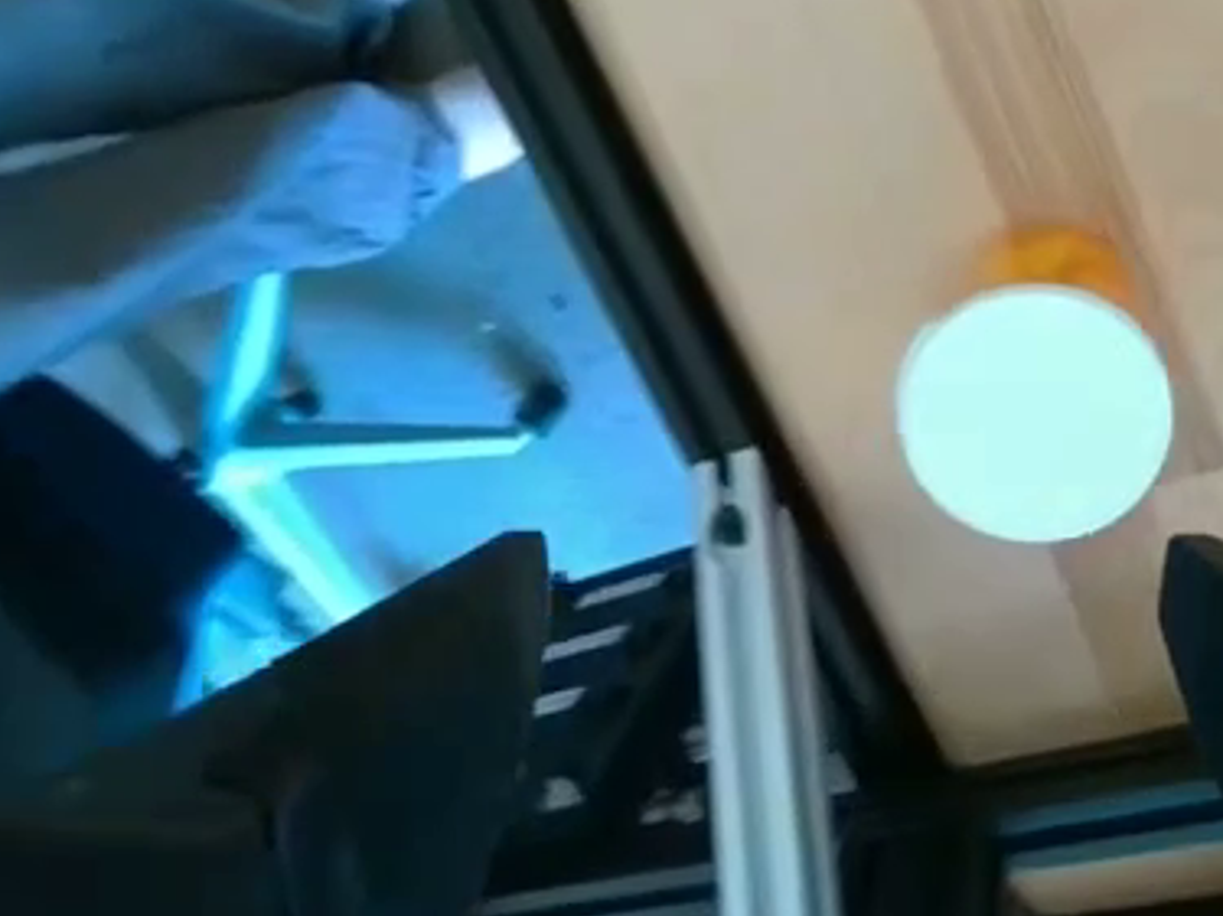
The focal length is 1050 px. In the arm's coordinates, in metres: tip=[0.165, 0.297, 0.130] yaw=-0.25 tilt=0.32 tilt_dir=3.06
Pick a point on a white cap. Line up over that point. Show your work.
White cap: pixel (1041, 402)
Where the gripper would land: (971, 344)
Gap right in the picture ≈ 0.012 m
Gap up in the picture ≈ -0.008 m
Picture right, in the arm's axes = (cos(yaw), sin(yaw)) = (cos(-0.25), sin(-0.25)) = (0.969, -0.247)
Picture up, in the arm's axes = (-sin(yaw), cos(yaw)) = (0.247, 0.969)
Move = gap right × picture right + gap up × picture up = 0.012 × (0.969, -0.247) + (-0.008) × (0.247, 0.969) = (0.010, -0.011) m
New position = tip + move = (0.165, 0.297) + (0.010, -0.011) = (0.175, 0.286) m
Length of the move = √(0.010² + (-0.011)²) = 0.015 m
Lined up before the move (within 0.02 m)? 0.015 < 0.02, so yes
